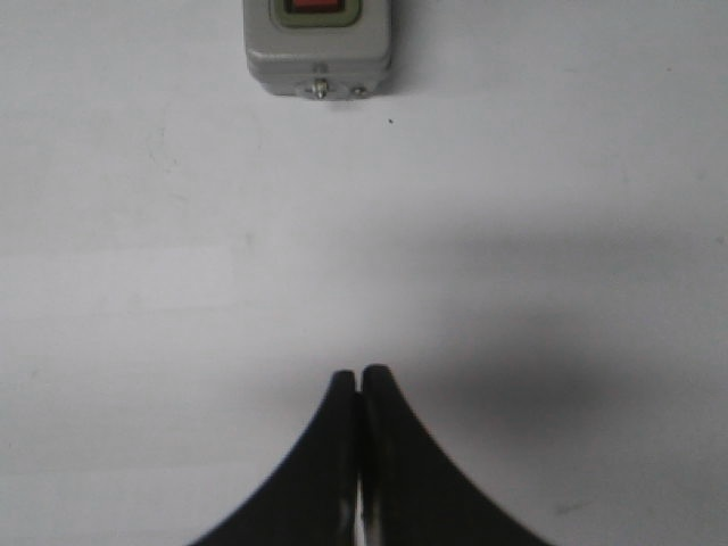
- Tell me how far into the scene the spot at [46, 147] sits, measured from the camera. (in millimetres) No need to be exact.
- 264 mm.
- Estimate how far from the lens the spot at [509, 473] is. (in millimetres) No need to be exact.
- 280 mm.
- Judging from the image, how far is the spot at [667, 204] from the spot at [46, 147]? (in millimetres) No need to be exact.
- 303 mm.
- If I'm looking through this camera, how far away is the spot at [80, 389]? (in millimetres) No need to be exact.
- 266 mm.
